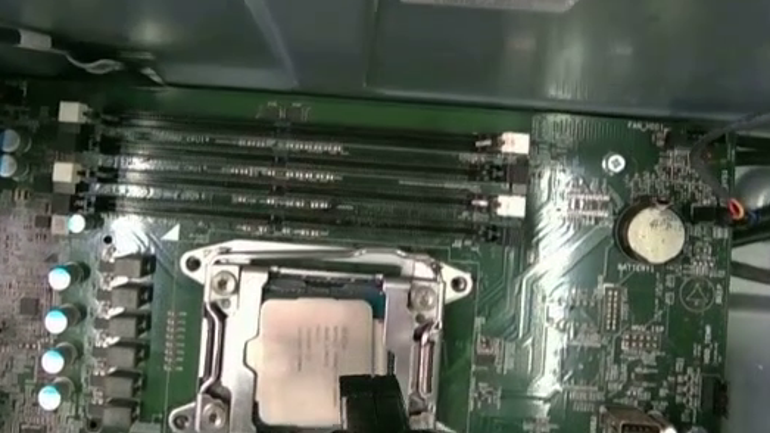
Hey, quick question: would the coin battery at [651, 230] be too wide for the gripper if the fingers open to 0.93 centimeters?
yes
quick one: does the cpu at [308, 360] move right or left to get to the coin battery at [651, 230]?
right
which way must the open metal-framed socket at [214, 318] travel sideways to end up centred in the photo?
right
